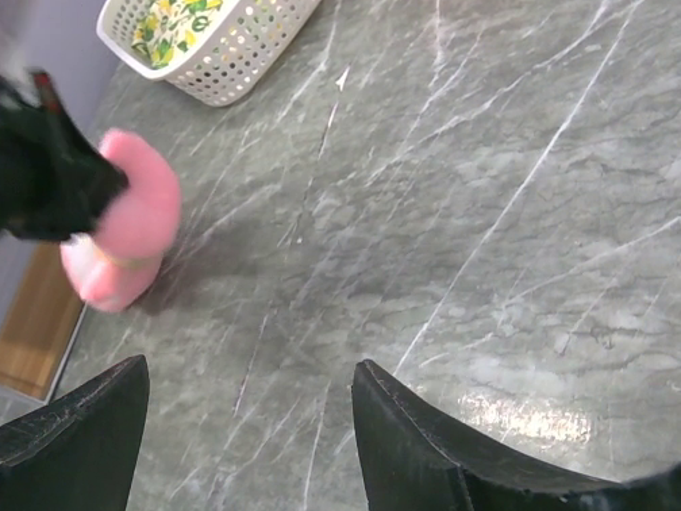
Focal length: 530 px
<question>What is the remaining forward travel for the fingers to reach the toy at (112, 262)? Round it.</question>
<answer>23 cm</answer>
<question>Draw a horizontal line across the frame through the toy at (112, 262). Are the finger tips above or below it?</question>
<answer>Below</answer>
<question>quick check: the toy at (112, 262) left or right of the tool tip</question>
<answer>Left</answer>
